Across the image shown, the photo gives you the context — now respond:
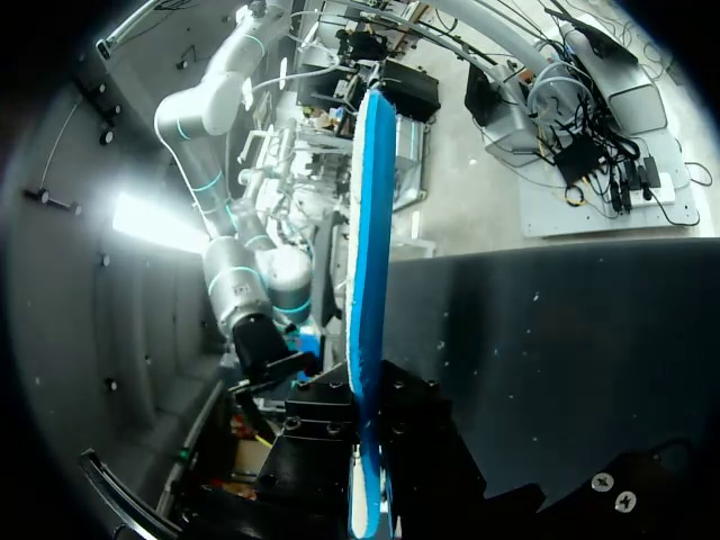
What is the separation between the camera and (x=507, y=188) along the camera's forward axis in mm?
972

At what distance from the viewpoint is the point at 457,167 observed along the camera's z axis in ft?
4.539

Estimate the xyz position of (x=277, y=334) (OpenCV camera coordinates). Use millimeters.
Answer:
(-125, 81, 308)

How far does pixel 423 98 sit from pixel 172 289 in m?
5.070

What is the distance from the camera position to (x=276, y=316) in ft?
1.162

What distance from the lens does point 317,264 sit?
6.006 feet

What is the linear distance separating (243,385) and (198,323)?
574.5 cm

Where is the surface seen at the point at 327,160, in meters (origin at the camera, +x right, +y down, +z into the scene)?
(-0.651, -1.946, 3.605)

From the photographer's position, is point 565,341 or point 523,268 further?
point 523,268

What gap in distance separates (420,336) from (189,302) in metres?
5.538

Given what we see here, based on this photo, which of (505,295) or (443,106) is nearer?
(505,295)

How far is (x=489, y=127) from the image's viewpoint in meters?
0.698

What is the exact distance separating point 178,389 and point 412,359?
5.026 meters

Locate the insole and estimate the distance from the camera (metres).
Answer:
[369,225], 0.065 metres

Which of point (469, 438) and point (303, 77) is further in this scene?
point (303, 77)

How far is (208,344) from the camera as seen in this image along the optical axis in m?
4.635

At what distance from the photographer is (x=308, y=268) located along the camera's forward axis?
41.8 cm

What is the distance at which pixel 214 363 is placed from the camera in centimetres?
460.6
